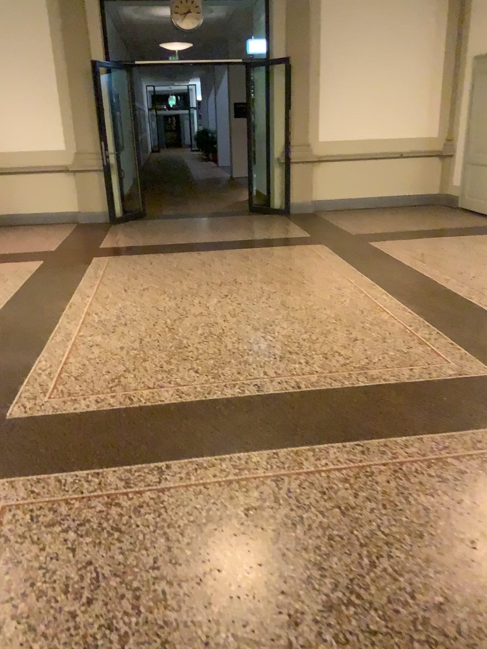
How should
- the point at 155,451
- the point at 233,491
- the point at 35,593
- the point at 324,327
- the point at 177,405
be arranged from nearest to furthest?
the point at 35,593 → the point at 233,491 → the point at 155,451 → the point at 177,405 → the point at 324,327

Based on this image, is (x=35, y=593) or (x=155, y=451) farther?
(x=155, y=451)

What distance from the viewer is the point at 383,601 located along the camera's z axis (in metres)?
1.68

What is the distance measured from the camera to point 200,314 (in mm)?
4203

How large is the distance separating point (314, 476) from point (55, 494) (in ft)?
3.49

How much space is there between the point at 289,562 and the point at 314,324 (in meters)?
2.27

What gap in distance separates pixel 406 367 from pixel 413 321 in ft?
2.60

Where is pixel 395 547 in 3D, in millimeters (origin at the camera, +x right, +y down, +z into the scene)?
(534, 802, 1883)

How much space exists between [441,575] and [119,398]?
6.04 ft

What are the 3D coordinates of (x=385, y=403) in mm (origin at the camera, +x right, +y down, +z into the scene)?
(750, 450, 2834)

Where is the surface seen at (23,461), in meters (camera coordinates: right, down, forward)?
(-0.98, 0.65, 2.42)

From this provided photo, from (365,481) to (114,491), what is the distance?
1030 millimetres

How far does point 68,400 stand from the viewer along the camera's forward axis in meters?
2.95

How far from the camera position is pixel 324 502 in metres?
2.12

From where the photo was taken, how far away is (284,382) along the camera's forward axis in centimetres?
309

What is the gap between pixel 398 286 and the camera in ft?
15.5

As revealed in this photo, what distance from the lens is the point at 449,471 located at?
2273 mm

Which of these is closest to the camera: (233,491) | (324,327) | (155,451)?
(233,491)

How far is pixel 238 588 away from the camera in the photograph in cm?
174

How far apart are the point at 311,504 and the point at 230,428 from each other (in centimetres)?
66

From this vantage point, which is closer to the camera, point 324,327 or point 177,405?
point 177,405

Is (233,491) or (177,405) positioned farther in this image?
(177,405)

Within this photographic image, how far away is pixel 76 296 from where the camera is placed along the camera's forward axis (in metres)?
4.69
